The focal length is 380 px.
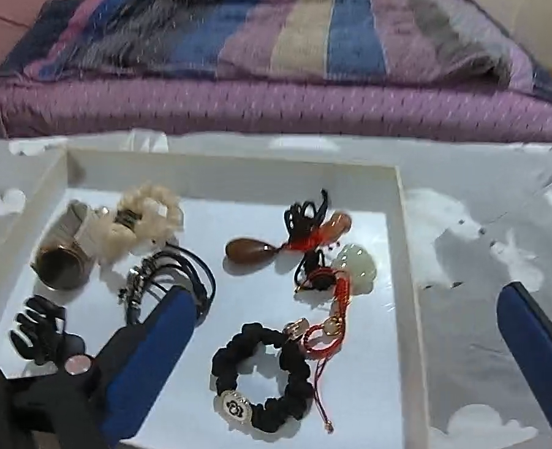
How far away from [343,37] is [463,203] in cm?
93.6

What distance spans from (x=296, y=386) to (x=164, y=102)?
965 mm

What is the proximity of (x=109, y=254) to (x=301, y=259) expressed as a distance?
0.159m

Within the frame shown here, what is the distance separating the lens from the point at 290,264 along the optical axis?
0.287 meters

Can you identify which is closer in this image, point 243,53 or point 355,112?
point 355,112

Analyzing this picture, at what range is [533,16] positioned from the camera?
1.691 metres

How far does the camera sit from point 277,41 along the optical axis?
107.1cm

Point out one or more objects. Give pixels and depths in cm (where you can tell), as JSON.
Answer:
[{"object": "pale pendant", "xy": [354, 264], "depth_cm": 27.0}, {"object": "black scrunchie", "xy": [260, 381], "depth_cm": 22.9}, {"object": "red cord charm", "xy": [330, 326]}]

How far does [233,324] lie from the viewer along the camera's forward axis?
0.842ft

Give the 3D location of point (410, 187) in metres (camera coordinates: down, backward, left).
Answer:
(-0.033, -0.330, -0.123)

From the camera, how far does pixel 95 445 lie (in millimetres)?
53

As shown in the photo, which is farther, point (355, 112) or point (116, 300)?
point (355, 112)

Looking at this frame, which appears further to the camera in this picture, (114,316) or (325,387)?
(114,316)

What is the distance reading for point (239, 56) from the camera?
1018 millimetres

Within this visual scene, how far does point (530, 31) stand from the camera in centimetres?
177.4

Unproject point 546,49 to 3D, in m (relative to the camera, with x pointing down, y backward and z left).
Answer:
(-1.137, -1.833, -1.777)

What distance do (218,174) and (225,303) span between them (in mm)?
119

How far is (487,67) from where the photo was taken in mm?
863
